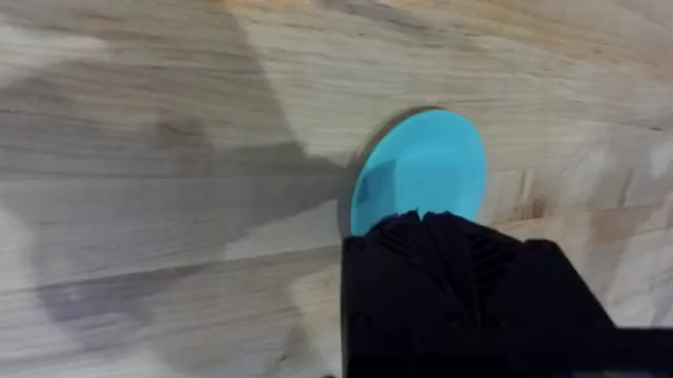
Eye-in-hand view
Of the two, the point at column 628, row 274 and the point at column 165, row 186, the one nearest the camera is the point at column 165, row 186.
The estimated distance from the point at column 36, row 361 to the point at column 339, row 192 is 161 mm.
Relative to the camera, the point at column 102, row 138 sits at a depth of 153 mm.
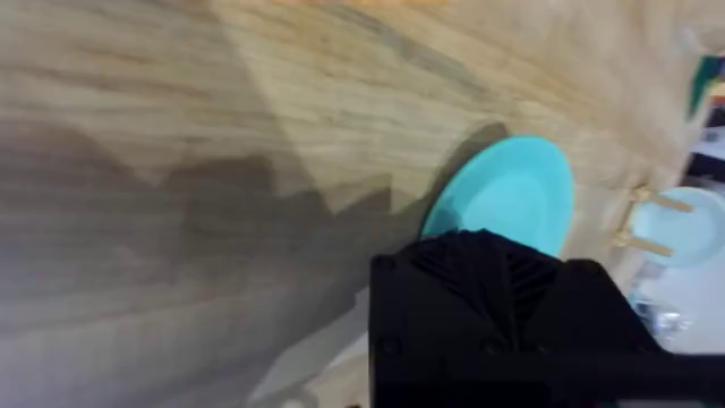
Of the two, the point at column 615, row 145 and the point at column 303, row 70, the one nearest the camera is the point at column 303, row 70.
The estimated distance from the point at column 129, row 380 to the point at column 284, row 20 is 105 mm.
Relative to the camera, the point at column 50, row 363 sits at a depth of 95 mm.
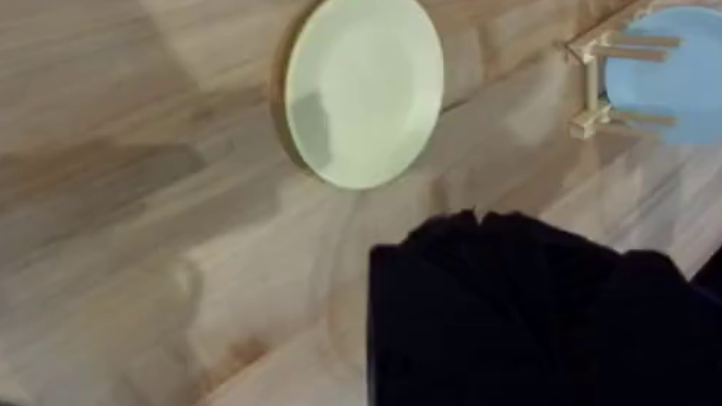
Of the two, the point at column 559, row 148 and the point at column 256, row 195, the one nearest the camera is the point at column 256, row 195.
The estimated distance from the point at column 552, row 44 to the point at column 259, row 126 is 261 mm.
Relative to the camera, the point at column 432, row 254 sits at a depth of 166 mm.
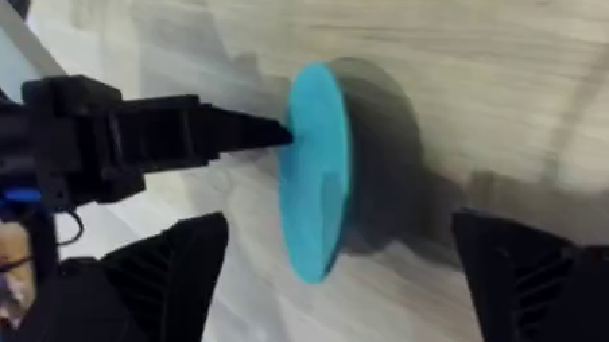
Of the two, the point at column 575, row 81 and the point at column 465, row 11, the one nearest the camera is the point at column 575, row 81.
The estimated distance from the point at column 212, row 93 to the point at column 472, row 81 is 207 mm.
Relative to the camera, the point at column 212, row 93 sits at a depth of 366 mm.
